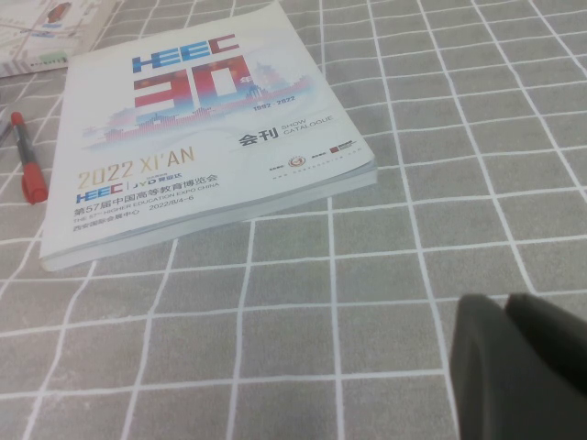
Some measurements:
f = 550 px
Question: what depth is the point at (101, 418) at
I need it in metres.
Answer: 0.251 m.

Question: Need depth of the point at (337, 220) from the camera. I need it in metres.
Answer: 0.320 m.

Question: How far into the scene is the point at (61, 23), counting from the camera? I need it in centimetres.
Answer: 57.4 cm.

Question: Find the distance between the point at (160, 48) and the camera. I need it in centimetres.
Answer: 48.8 cm.

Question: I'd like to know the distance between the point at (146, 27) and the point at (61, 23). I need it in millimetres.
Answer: 90 mm.

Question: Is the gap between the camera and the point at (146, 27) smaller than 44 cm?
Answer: Nope.

